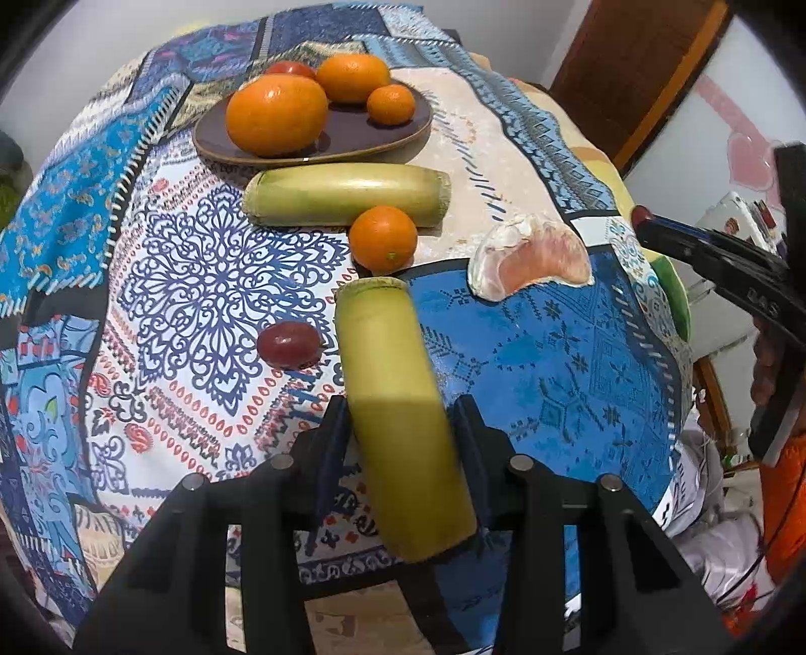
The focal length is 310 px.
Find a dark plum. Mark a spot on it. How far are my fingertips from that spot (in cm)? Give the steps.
Where the fingertips would meet: at (403, 405), depth ≈ 13.1 cm
Dark plum: at (288, 343), depth ≈ 12.2 cm
Ahead = object depth - fingertip depth = 12.2 - 13.1 = -0.9 cm
Right of the fingertips ≈ -4.8 cm
Down from the fingertips ≈ -2.7 cm
Total distance = √(ahead² + right² + down²) = √((-0.9)² + (-4.8)² + (-2.7)²) = 5.6 cm
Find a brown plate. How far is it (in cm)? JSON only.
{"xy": [408, 134], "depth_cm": 18.7}
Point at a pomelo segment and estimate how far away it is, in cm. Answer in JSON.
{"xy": [534, 262], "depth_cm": 17.3}
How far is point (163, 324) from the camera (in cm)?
12.4
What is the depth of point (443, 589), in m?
0.09
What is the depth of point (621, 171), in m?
0.93
